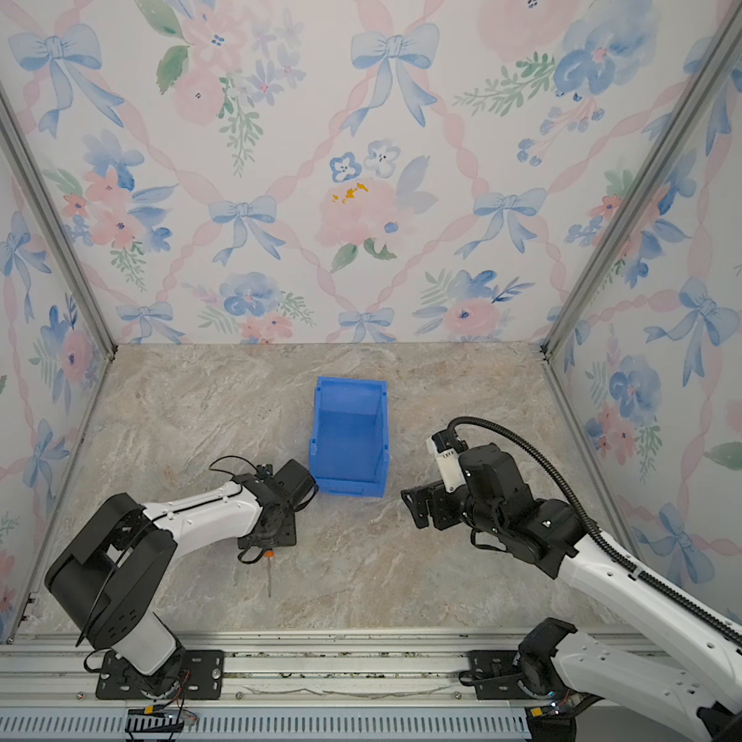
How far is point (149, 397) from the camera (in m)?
1.127
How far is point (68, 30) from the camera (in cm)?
73.3
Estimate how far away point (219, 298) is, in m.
1.144
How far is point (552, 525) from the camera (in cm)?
55.1
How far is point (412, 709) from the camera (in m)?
0.736
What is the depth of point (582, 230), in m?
0.997
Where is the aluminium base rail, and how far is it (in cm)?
(261, 669), 77.5 cm
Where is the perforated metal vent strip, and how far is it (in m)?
(94, 726), 0.715 m
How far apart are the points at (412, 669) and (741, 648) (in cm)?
47.2
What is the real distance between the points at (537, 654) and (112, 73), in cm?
113.8
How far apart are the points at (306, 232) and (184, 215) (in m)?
0.262
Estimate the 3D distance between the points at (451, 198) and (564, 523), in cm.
68.2
